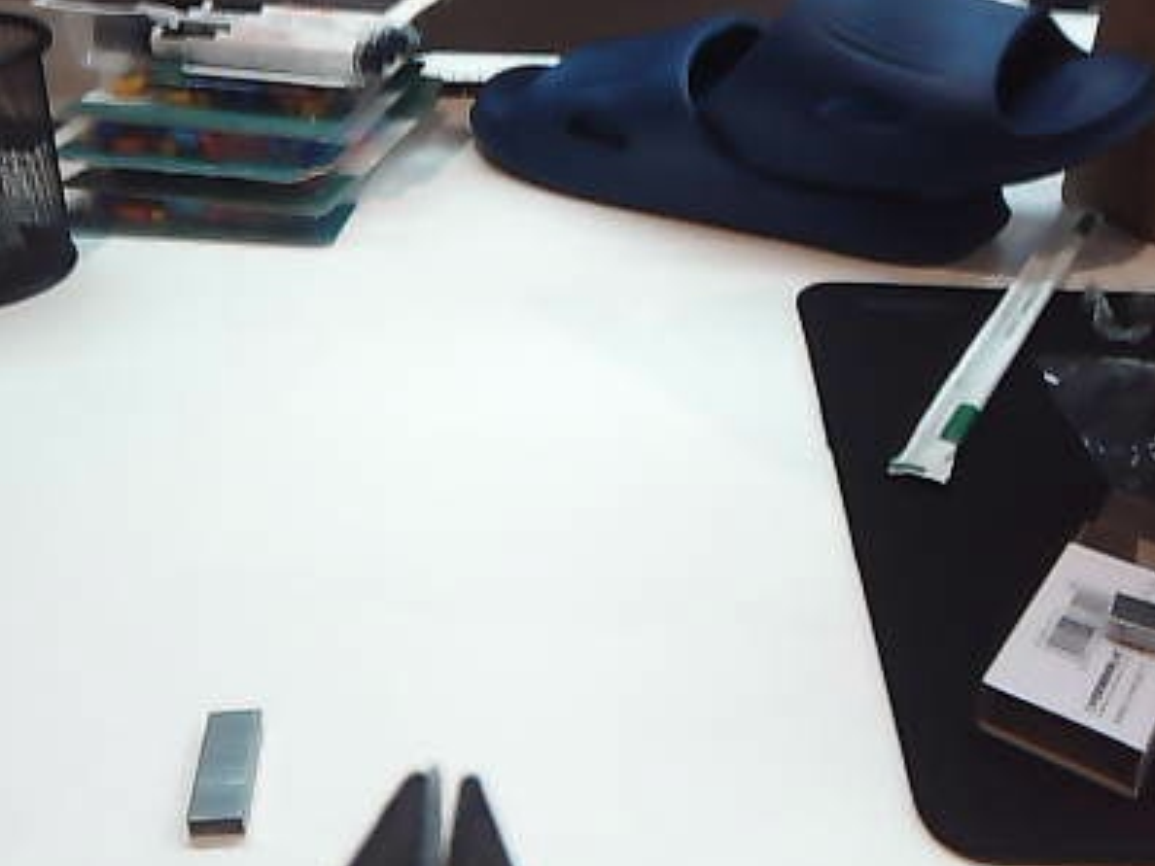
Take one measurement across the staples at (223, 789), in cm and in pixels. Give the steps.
True size ≈ 3.4 cm
Opposite edges: (212, 845), (239, 711)
Size in pixels = √((239 − 212)² + (845 − 711)²) = 137 px
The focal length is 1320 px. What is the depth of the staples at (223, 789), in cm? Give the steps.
Distance from the camera = focal length × true size / size in pixels = 1320 × 3.4 / 137 = 32.8 cm
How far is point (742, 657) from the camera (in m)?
0.352
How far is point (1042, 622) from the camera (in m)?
0.337
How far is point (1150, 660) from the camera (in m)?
0.325
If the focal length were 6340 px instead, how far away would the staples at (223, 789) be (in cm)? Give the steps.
Distance from the camera = focal length × true size / size in pixels = 6340 × 3.4 / 137 = 157.3 cm
